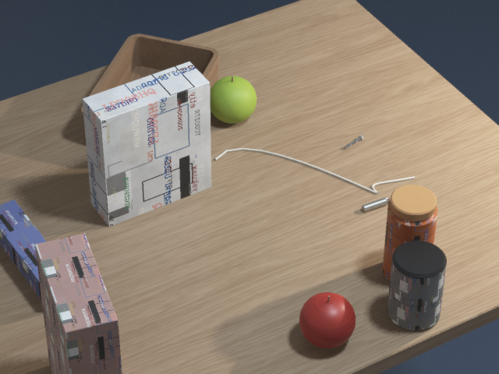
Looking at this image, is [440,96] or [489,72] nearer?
[440,96]

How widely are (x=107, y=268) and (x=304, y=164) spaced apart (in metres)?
0.373

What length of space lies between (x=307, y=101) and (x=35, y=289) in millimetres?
598

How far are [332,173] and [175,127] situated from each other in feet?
0.923

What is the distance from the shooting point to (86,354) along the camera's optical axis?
1.824 metres

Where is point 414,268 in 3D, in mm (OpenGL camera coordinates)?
(222, -110, -2038)

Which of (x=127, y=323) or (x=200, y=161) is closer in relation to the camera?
(x=127, y=323)

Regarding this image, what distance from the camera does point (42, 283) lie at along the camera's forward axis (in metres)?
1.914

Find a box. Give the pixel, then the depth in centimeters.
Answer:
(76,309), 181.6 centimeters

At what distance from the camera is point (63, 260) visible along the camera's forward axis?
1.880 meters

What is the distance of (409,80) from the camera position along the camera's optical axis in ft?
8.320

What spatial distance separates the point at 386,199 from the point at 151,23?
1.933m

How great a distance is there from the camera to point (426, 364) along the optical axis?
10.427ft

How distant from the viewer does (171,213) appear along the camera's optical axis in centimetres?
228.3

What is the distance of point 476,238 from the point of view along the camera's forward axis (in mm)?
2245

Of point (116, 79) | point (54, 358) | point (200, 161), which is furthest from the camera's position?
point (116, 79)

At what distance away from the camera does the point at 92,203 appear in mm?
2292

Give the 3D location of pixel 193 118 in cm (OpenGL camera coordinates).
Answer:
(-8.2, 10.1, -222.0)
